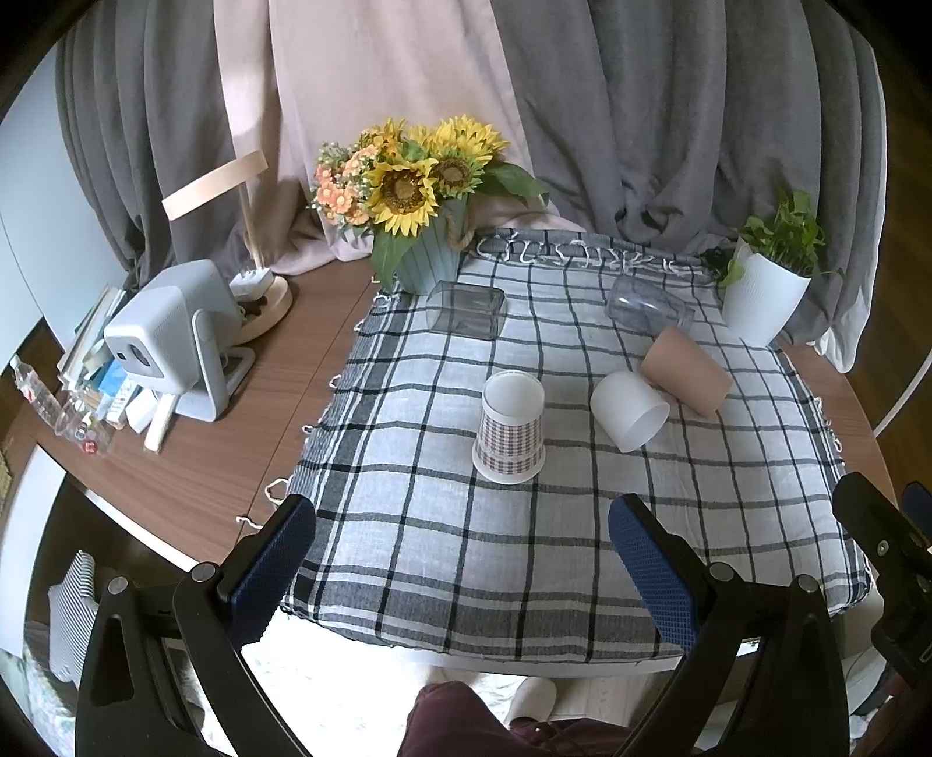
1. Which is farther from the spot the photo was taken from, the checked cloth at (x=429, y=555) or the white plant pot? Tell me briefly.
My answer is the white plant pot.
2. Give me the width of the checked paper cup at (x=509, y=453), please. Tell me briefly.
Just about 2.1 inches.
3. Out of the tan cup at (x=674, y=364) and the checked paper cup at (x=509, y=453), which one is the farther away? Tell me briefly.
I think the tan cup.
